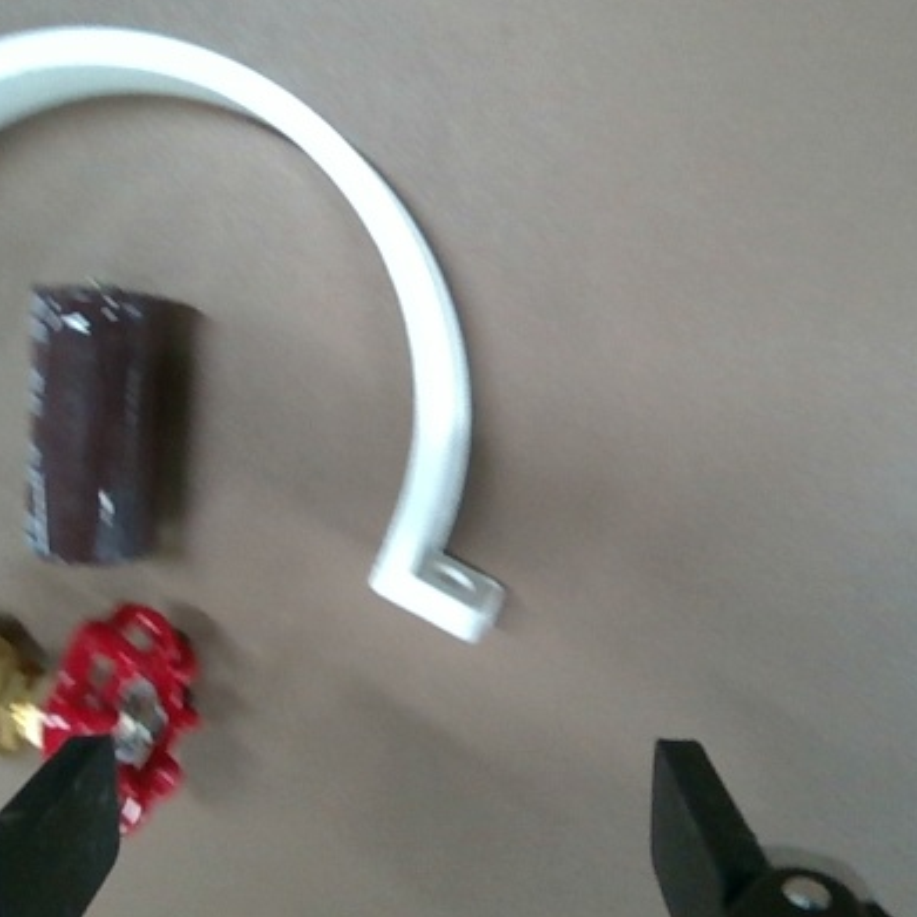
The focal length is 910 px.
Give the pixel coordinates of a dark electrolytic capacitor.
=> <104, 425>
